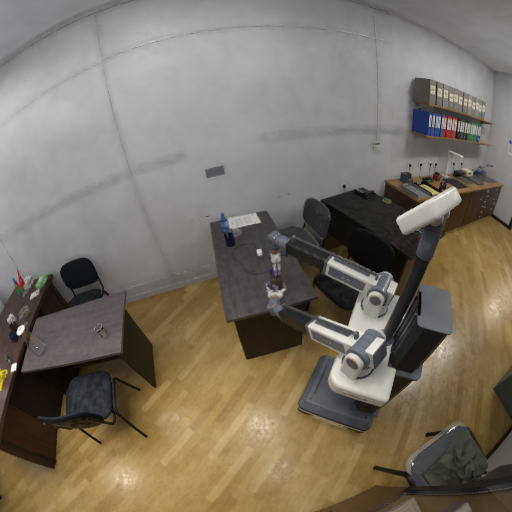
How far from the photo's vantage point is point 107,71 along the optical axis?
123.8cm

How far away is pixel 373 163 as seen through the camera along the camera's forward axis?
257.3cm

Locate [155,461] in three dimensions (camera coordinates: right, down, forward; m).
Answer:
(-0.783, 1.601, 1.221)

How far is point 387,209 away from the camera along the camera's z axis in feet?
7.400

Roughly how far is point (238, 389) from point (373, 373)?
4.190ft

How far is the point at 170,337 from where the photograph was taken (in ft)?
7.212

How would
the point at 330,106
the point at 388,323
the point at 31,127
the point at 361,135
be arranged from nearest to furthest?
the point at 388,323
the point at 31,127
the point at 330,106
the point at 361,135

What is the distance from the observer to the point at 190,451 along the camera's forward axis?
1312mm

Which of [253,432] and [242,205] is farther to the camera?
[242,205]

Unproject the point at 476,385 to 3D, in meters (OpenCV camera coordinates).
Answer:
(2.026, 1.190, 1.242)

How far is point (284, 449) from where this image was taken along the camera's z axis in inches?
51.05

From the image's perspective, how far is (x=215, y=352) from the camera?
2.034m

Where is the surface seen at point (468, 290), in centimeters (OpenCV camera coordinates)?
(265.5, 43.1, 207.8)

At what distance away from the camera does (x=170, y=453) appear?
1.289 metres

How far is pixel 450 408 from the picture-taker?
1.196 m

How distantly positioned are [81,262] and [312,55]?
124.68 inches

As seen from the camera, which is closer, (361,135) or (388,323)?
(388,323)

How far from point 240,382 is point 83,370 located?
1750 millimetres

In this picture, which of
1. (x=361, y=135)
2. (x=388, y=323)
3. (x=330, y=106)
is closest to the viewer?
(x=388, y=323)

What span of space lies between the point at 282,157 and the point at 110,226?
1.872 metres

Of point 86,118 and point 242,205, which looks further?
point 242,205

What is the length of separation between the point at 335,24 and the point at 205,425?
3.837 meters

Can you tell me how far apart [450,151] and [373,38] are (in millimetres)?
2132
